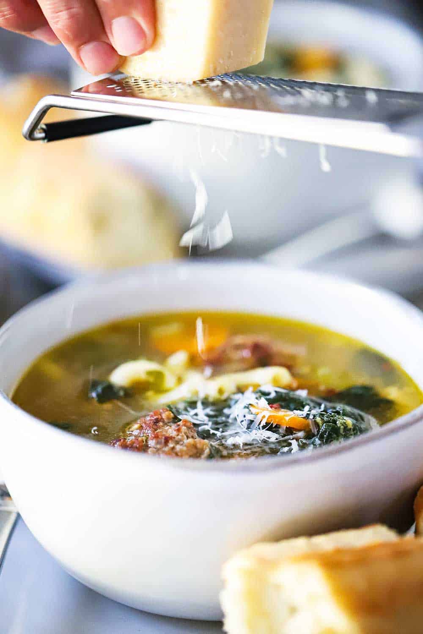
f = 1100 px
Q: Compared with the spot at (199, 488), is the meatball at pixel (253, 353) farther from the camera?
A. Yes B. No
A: A.
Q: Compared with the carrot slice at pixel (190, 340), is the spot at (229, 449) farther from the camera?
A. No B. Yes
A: A.
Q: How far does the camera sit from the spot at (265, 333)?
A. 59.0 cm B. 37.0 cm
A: B.
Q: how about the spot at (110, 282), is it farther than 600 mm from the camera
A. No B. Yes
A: A.
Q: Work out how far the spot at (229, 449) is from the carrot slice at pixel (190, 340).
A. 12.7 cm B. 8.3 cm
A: B.
